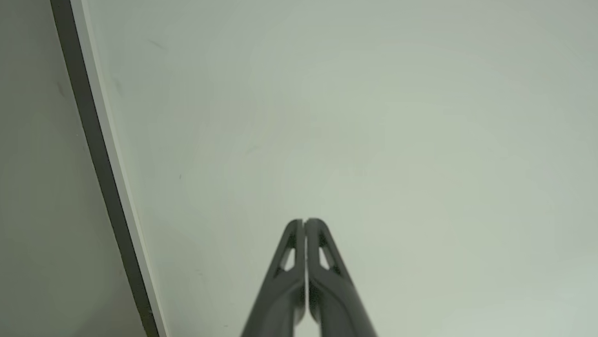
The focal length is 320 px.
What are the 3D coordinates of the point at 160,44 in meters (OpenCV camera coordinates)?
(-0.268, -0.239, 0.629)

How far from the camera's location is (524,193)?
2.319ft

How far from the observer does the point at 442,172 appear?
70.1 cm

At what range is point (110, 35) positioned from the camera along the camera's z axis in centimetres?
62.6

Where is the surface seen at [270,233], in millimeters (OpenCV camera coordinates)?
(-69, 160, 764)

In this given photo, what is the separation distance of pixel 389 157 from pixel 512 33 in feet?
1.05

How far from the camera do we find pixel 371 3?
60.0 cm

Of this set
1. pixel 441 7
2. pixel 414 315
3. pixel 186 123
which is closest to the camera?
pixel 441 7

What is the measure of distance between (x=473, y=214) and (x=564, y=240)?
251 millimetres

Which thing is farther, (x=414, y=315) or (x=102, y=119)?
(x=414, y=315)

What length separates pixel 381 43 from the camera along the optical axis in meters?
0.62

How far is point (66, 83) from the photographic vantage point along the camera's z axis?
64.1 cm

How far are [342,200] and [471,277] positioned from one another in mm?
410

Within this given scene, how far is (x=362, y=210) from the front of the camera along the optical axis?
739 millimetres

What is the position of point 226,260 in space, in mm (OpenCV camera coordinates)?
(-188, 238, 794)

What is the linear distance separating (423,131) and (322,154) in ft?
0.72

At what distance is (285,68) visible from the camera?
640 millimetres

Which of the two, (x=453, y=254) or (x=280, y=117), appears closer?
(x=280, y=117)

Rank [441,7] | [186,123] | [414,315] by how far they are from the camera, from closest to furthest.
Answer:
[441,7], [186,123], [414,315]

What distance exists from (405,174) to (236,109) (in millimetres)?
394

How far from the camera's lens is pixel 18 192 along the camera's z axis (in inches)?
20.52

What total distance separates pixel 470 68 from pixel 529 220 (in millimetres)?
396
